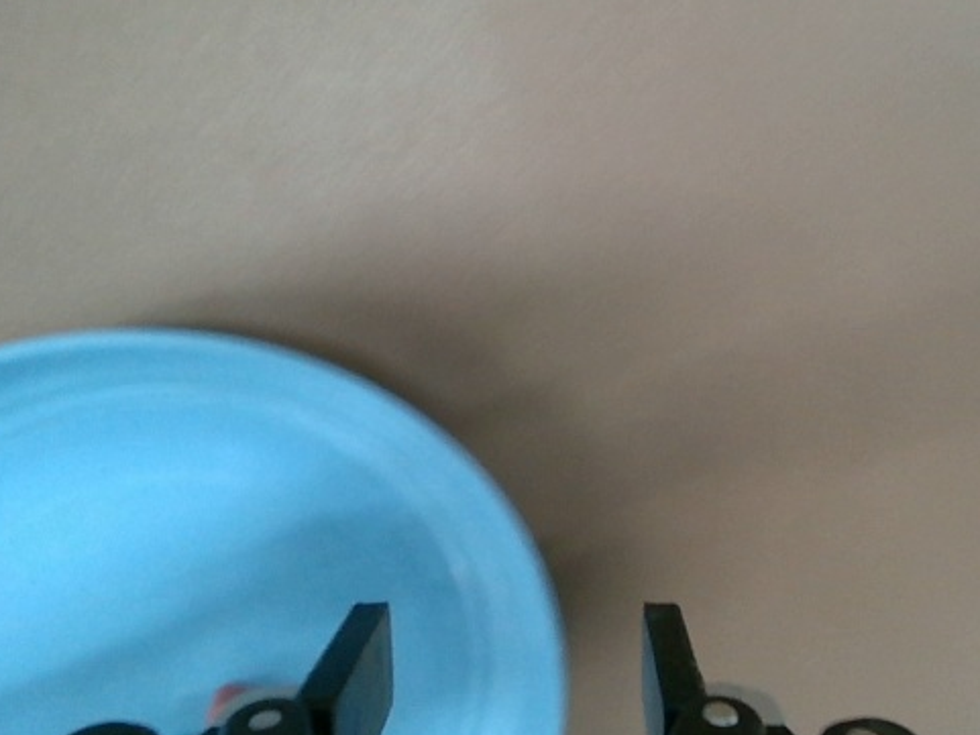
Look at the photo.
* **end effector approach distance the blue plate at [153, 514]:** 0.03 meters
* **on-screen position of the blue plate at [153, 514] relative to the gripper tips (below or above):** Above
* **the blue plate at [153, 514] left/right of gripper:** Left
